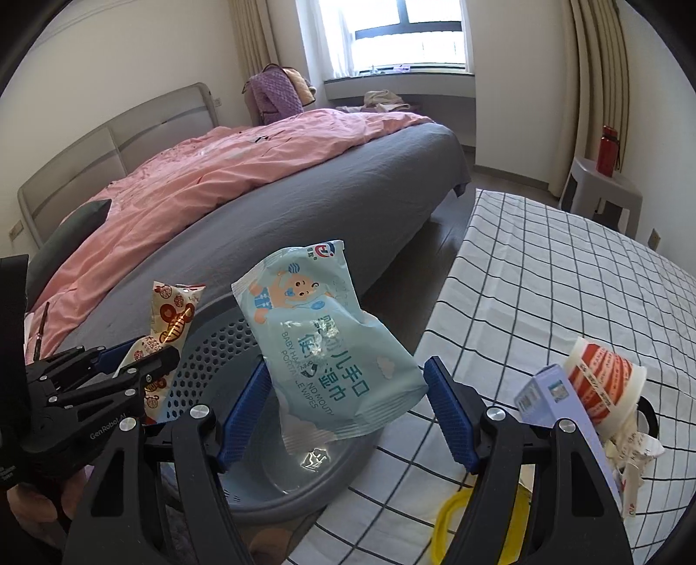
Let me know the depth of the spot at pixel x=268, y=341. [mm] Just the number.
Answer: 109
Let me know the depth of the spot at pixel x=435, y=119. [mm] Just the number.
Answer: 1926
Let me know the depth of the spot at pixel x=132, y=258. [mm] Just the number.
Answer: 364
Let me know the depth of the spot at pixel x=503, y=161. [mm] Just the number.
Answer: 1487
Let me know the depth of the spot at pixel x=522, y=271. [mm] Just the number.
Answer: 291
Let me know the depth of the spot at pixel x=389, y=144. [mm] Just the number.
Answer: 671
